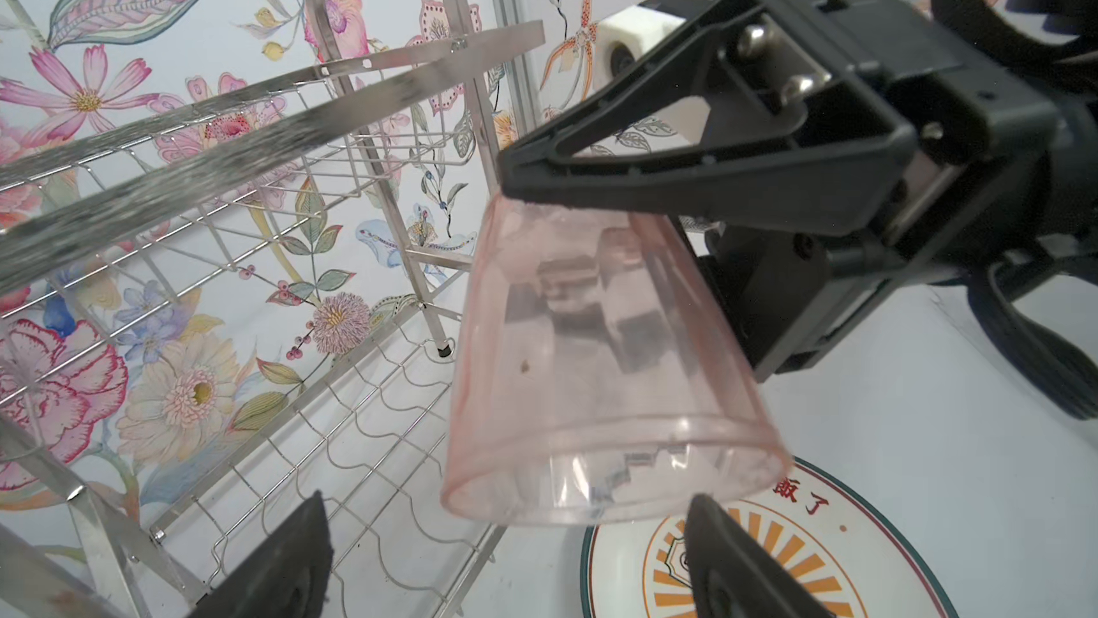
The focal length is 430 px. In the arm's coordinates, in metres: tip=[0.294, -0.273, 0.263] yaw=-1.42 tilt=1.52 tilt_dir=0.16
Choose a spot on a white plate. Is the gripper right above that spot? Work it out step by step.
White plate: at (822, 531)
Going straight down, the gripper lands: below the picture
Offset right in the picture ≈ 0.168 m
Offset up in the picture ≈ 0.114 m
Picture right, in the arm's axes = (cos(yaw), sin(yaw)) = (cos(-1.42), sin(-1.42)) = (0.150, -0.989)
Picture up, in the arm's axes = (-sin(yaw), cos(yaw)) = (0.989, 0.150)
Move = offset right * picture right + offset up * picture up = 0.168 * (0.150, -0.989) + 0.114 * (0.989, 0.150) = (0.138, -0.149) m
Target = tip + move = (0.294, -0.273) + (0.138, -0.149) = (0.432, -0.422) m
Distance to move = sqrt(0.138^2 + (-0.149)^2) = 0.203 m
Lined up (within 0.02 m)? 0.203 >= 0.02, so no
